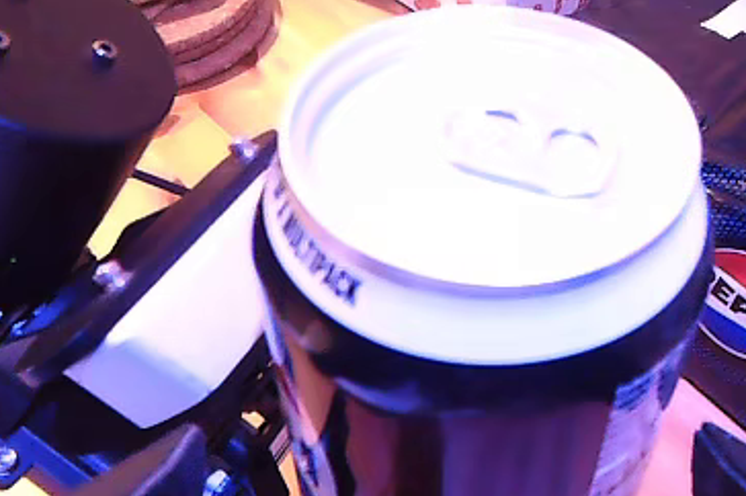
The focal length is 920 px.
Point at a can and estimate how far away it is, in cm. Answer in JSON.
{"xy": [482, 232], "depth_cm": 11.3}
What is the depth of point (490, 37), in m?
0.137
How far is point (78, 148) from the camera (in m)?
0.188
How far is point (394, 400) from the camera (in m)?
0.116
